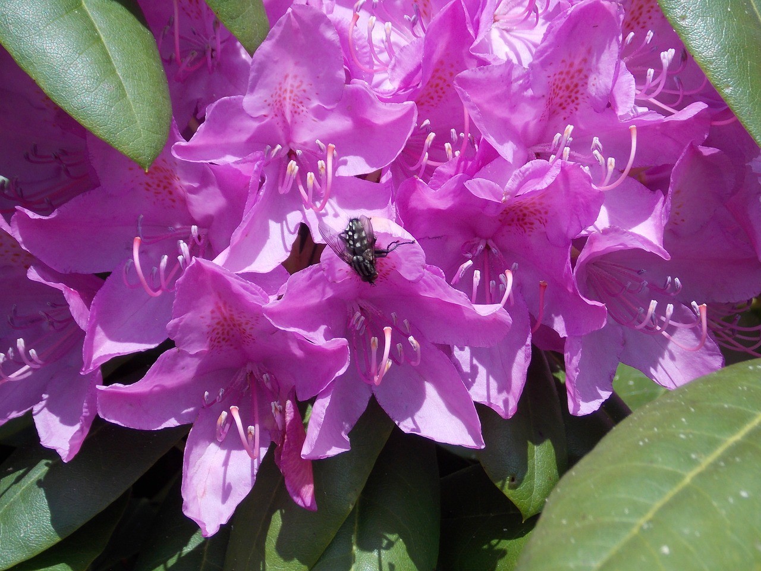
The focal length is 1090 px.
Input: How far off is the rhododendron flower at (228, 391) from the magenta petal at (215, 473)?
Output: around 1.7 cm
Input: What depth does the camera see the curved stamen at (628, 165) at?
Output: around 21.8 cm
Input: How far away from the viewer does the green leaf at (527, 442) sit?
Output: around 23.3 cm
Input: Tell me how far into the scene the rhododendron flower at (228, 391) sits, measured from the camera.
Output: around 22.1 cm
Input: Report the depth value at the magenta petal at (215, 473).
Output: around 21.5 cm
